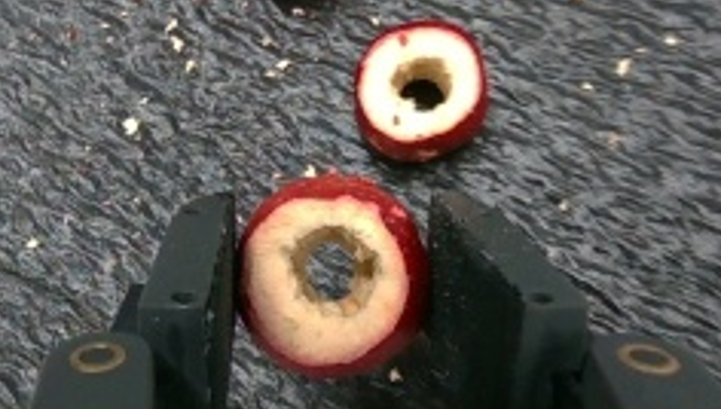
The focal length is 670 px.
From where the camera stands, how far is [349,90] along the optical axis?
0.164 metres

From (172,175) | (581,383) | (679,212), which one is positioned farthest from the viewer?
(172,175)

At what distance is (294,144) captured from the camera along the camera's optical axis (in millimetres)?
163

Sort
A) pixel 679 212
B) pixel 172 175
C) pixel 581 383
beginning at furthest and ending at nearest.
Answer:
1. pixel 172 175
2. pixel 679 212
3. pixel 581 383

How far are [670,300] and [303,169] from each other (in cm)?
8.3

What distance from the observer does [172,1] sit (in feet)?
0.568

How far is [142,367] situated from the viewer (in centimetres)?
6.3

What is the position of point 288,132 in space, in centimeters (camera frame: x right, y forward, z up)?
(-1.8, 16.4, 1.8)

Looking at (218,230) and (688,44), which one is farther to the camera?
(688,44)

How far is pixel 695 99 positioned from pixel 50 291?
0.499 feet

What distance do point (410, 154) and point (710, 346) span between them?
2.68 inches

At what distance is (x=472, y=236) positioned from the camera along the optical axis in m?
0.087

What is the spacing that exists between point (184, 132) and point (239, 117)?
0.59 inches

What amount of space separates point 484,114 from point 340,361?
0.078 meters

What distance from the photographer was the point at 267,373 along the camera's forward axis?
14.9cm

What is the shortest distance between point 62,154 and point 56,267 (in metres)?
0.030

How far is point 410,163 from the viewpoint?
0.158 metres

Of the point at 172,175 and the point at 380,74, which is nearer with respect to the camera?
the point at 380,74

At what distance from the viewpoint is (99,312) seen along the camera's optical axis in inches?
6.11

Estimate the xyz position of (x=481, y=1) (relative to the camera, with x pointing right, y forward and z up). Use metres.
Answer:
(0.028, 0.163, 0.049)

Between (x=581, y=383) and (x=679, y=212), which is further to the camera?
(x=679, y=212)

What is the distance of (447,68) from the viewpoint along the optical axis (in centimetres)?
14.3

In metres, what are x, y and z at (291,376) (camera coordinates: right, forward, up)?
(-0.016, 0.149, -0.039)
